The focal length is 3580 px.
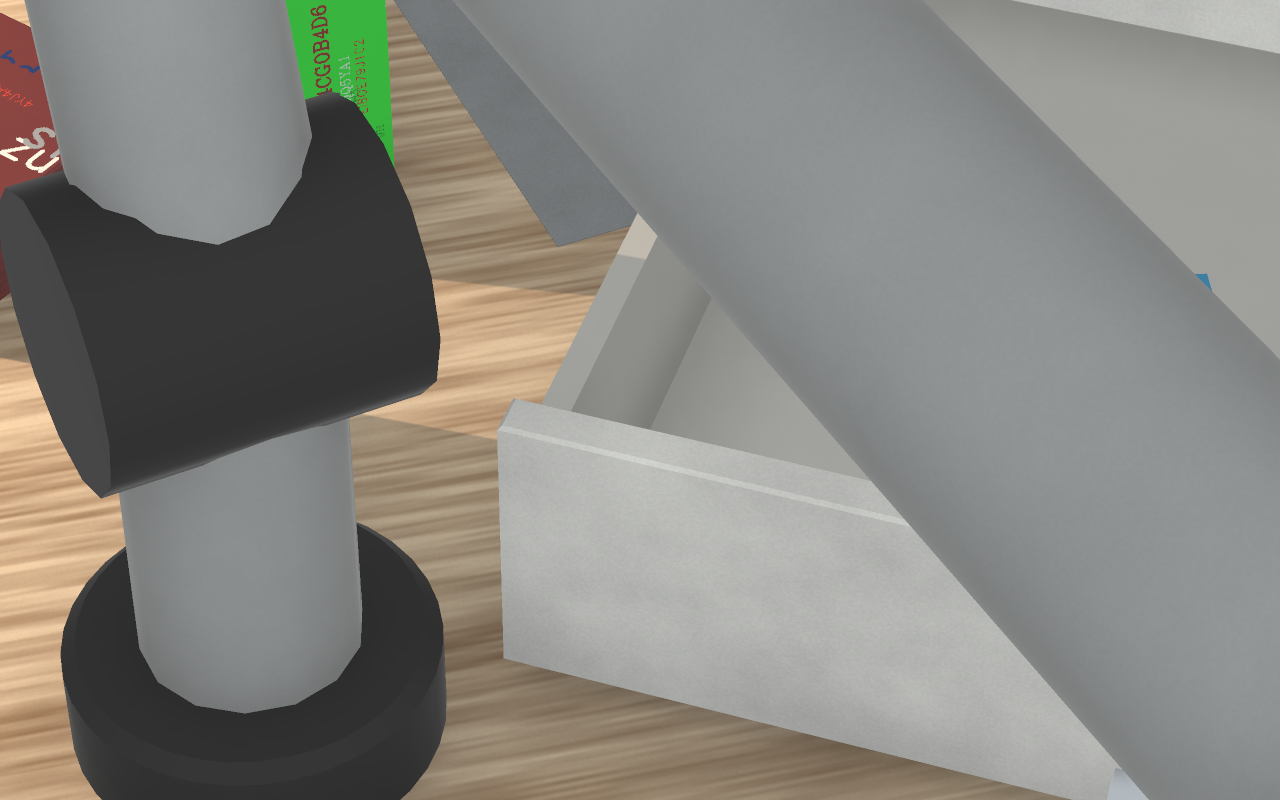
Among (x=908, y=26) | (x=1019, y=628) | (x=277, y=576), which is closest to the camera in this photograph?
(x=1019, y=628)

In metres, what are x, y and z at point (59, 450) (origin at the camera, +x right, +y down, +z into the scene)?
(-0.163, 0.014, 1.003)

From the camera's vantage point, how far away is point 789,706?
912 mm

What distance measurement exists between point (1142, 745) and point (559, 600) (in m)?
0.43

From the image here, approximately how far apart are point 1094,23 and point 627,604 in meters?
0.32

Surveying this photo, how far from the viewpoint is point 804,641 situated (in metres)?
0.89

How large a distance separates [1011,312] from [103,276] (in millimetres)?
324

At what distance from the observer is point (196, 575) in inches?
33.64

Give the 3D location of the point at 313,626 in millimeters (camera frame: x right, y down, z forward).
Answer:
(-80, 55, 875)

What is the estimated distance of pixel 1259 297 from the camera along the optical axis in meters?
1.04

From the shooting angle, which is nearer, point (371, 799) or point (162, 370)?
point (162, 370)

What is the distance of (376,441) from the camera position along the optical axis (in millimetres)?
1006

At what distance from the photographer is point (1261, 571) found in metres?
0.48

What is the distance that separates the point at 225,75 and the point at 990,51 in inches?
15.61

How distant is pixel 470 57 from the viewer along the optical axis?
1132 millimetres

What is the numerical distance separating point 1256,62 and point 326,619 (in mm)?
394

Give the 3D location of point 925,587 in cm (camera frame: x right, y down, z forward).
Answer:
(6.9, 4.5, 86.7)

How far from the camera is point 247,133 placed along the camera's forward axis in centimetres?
78.8

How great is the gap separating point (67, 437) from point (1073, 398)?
1.273ft

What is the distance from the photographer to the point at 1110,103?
110.2 centimetres

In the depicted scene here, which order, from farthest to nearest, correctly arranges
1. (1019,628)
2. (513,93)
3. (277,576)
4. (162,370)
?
(513,93) > (277,576) > (162,370) > (1019,628)

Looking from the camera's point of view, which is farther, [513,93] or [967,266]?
[513,93]
